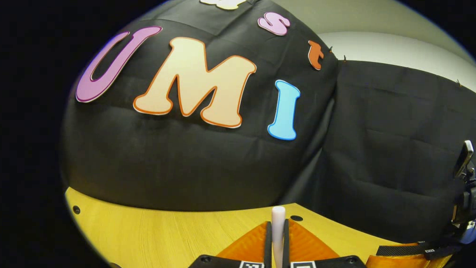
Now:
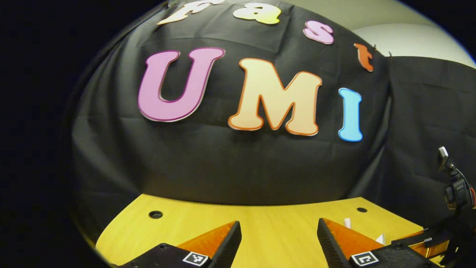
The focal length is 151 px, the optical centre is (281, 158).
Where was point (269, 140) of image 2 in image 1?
[179, 128]
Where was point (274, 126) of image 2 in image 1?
[185, 112]
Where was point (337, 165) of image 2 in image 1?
[263, 166]
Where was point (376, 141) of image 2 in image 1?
[313, 142]
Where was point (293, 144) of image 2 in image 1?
[209, 136]
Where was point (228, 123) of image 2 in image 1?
[133, 104]
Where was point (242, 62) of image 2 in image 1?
[173, 40]
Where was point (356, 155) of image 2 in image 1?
[288, 156]
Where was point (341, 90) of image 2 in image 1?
[277, 82]
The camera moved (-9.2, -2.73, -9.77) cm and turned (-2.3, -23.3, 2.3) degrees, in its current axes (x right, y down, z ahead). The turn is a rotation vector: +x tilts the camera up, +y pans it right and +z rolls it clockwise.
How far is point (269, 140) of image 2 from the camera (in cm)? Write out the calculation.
Same point in image 1: (179, 128)
Lens distortion: too large to triangulate
Depth by eye: about 52.7 cm
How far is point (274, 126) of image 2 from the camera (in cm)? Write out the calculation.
Same point in image 1: (185, 112)
Lens distortion: too large to triangulate
Depth by eye: about 52.0 cm
